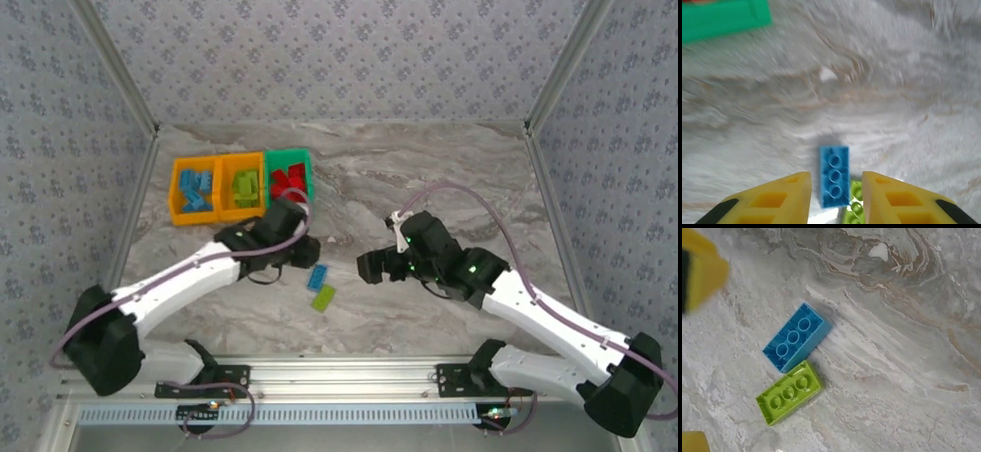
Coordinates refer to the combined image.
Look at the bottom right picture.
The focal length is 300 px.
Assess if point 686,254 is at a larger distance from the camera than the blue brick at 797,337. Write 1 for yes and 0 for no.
0
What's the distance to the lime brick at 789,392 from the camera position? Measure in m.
0.295
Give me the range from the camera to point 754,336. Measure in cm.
33.6
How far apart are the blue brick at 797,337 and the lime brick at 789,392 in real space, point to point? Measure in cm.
5.3
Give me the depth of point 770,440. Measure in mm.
300
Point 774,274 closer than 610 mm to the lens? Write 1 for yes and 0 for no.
1
